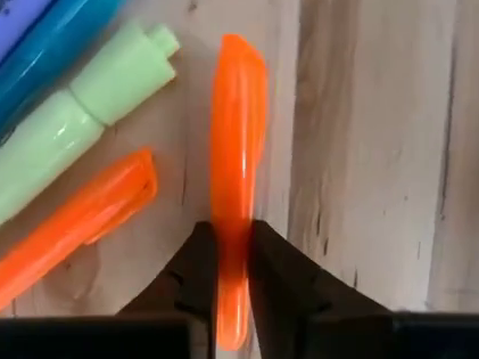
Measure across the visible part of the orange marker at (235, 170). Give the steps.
Physical span ≈ 7.9 cm
Opposite edges: (226, 349), (242, 39)
Span in the image = sqrt((242 - 226)^2 + (349 - 39)^2) = 310 px
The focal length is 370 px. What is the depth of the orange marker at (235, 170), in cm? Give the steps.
Distance = focal length * physical span / span in the image = 370 * 7.9 / 310 = 9.4 cm
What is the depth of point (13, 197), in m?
0.087
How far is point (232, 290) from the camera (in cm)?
9.4
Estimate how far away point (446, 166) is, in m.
0.090
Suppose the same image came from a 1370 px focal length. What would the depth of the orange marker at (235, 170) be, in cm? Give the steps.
Distance = focal length * physical span / span in the image = 1370 * 7.9 / 310 = 34.9 cm
